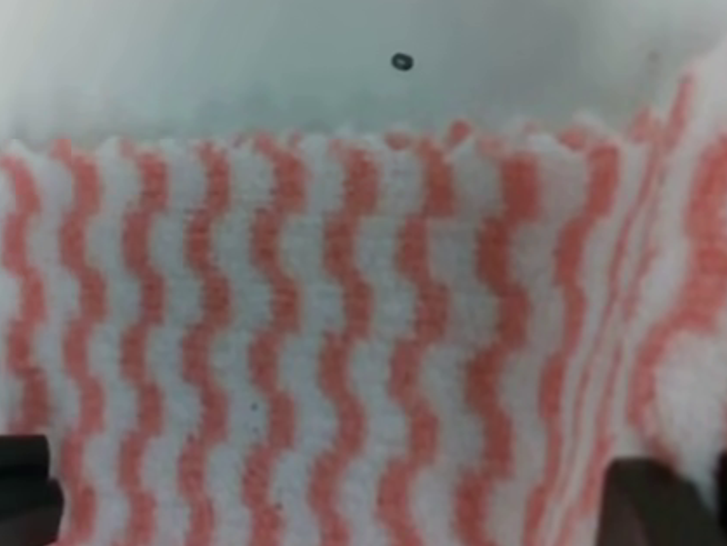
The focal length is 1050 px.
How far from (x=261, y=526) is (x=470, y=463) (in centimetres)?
3.6

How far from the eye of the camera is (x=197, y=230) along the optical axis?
173mm

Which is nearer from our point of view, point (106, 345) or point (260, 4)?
point (106, 345)

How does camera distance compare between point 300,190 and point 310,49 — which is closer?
point 300,190

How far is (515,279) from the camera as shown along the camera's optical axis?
0.527ft

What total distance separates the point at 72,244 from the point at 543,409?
83 millimetres

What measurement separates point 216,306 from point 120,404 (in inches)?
0.96

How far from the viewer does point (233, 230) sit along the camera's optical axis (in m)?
0.171

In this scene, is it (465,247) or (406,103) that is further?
(406,103)

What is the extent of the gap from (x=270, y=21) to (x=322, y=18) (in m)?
0.011

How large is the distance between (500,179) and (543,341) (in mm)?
25

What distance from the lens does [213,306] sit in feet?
0.565

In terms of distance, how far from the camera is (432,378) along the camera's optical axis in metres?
0.164

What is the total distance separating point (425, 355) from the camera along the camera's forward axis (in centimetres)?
16.4

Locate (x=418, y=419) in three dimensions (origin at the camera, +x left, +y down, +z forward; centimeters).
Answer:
(-0.8, 2.3, 16.4)

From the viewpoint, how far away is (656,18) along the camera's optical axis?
18.4 cm

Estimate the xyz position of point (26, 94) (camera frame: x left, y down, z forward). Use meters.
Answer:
(0.071, -0.038, 0.222)

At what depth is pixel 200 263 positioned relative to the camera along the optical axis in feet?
0.566

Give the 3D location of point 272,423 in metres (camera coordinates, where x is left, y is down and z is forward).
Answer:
(0.015, 0.024, 0.171)

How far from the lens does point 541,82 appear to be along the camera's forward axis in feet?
0.621

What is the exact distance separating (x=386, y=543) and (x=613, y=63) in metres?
0.089
